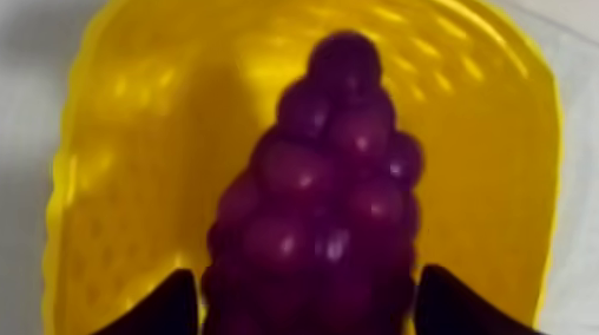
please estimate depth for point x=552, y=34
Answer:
28.7 cm
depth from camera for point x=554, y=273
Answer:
27.7 cm
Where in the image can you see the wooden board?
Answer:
not visible
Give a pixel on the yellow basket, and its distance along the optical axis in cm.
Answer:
x=124, y=153, 19.1 cm
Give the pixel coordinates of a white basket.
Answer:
no white basket in view
